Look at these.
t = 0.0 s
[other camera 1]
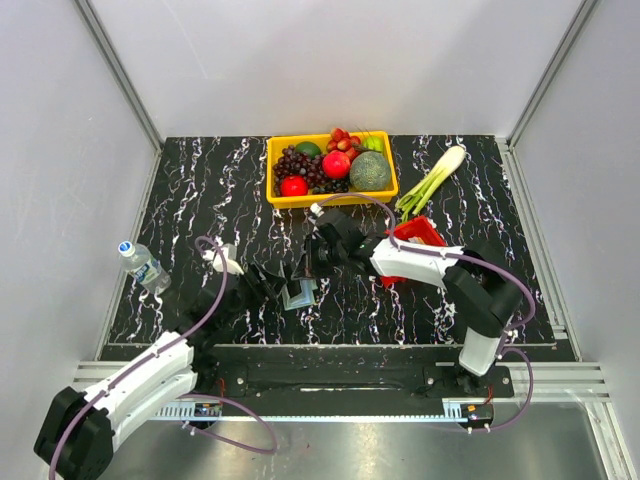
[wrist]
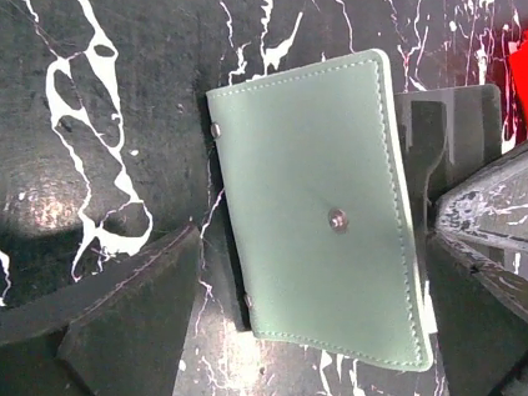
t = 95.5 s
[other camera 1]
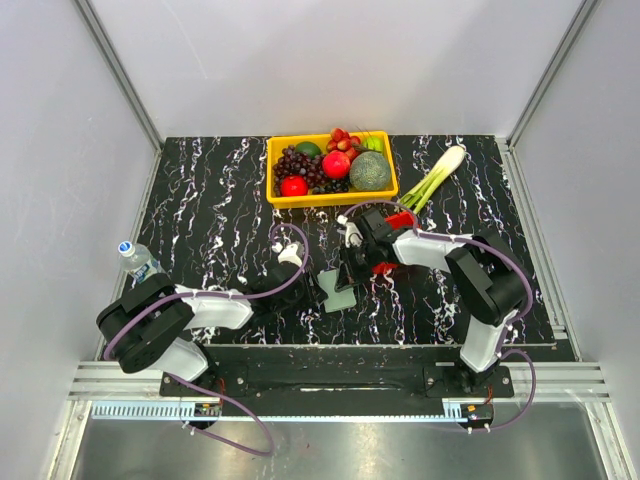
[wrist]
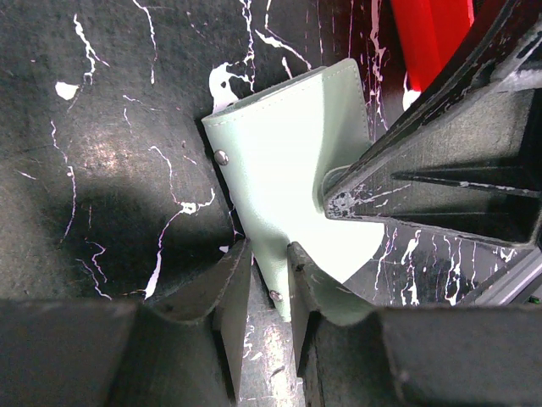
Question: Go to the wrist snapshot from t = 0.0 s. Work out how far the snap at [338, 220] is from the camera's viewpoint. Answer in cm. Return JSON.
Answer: {"estimate_cm": 16.4}

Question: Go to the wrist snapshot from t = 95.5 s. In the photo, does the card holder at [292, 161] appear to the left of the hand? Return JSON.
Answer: {"estimate": false}

